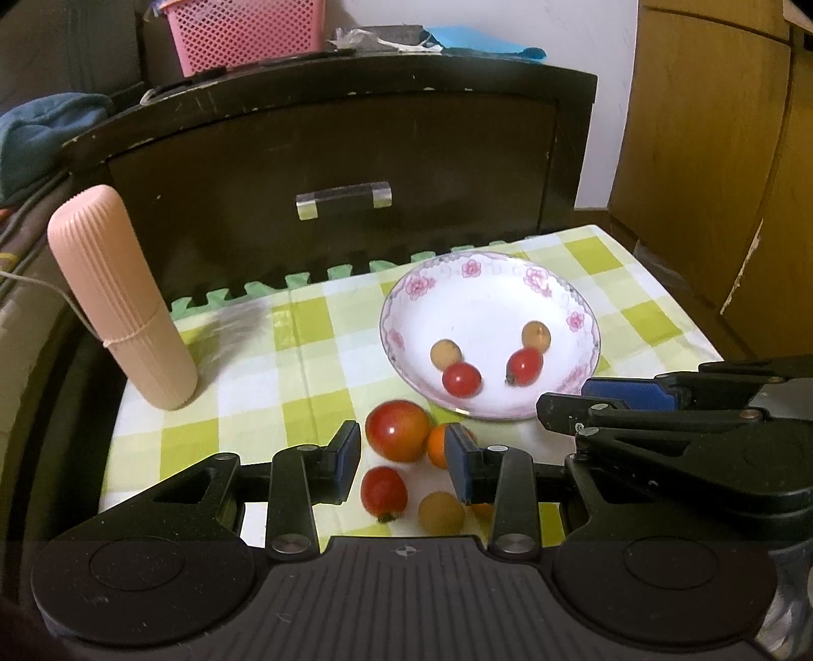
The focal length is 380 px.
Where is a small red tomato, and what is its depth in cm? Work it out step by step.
Location: (523, 368)
Edges: (523, 385), (525, 347)
Apparent size = √((525 − 523)² + (385 − 347)²) = 38 px
Actual size ≈ 2.9 cm
Distance from the camera = focal length × actual size ÷ apparent size = 380 × 2.9 ÷ 38 = 29.0 cm
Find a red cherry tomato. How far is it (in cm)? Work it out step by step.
Location: (461, 377)
Edges: (447, 367), (476, 392)
Apparent size = √((476 − 447)² + (392 − 367)²) = 38 px
Actual size ≈ 2.8 cm
Distance from the camera = focal length × actual size ÷ apparent size = 380 × 2.8 ÷ 38 = 28.0 cm
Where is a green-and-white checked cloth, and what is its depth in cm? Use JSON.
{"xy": [292, 363], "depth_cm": 32.0}
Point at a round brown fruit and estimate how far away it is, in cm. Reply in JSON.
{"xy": [441, 515], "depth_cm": 21.6}
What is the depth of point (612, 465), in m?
0.087
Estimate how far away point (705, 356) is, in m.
0.304
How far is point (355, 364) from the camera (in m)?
0.320
